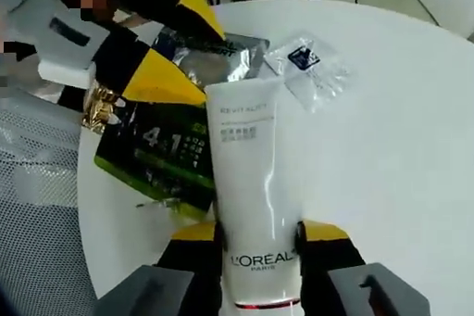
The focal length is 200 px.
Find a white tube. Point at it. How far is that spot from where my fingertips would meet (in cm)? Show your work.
Where the fingertips would meet: at (277, 217), depth ≈ 12.8 cm
White tube: at (257, 215), depth ≈ 10.3 cm
Forward = object depth - fingertip depth = 10.3 - 12.8 = -2.5 cm
Right of the fingertips ≈ -1.3 cm
Down from the fingertips ≈ -1.2 cm
Distance = √(forward² + right² + down²) = √((-2.5)² + (-1.3)² + (-1.2)²) = 3.1 cm
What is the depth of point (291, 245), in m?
0.10
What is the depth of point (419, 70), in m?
0.16
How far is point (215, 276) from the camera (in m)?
0.06
